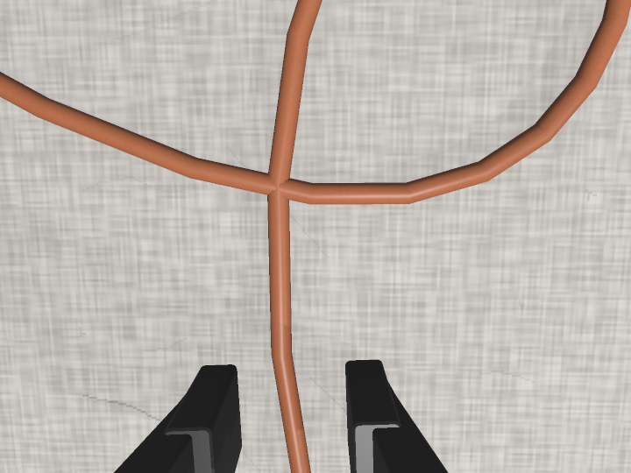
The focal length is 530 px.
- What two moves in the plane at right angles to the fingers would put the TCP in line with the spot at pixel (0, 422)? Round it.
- 0.08 metres left / 0.01 metres down
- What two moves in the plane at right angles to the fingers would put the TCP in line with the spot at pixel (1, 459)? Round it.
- 0.08 metres left / 0.02 metres down
